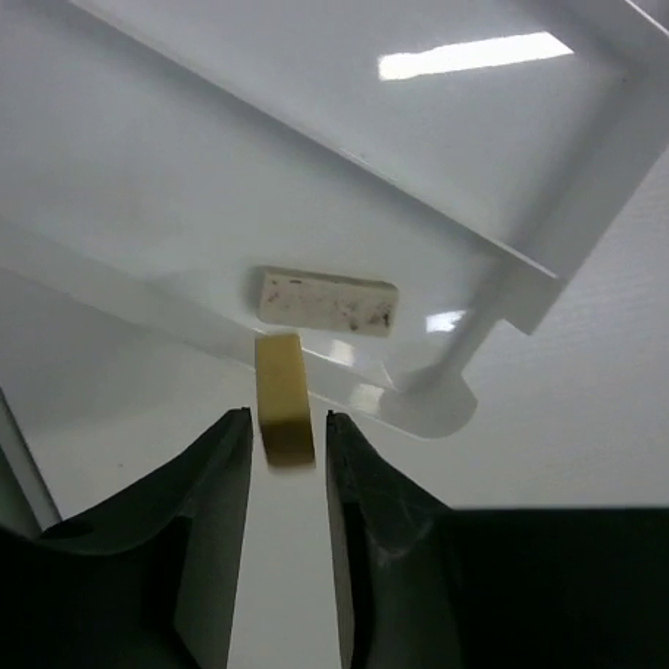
To grasp the beige eraser at pixel (283, 403), the gripper must open about 1.2 centimetres.
The range from the camera to the beige eraser at pixel (283, 403) is 14.0 centimetres.
Tip to tip, the beige eraser at pixel (283, 403) measures about 3.5 centimetres.
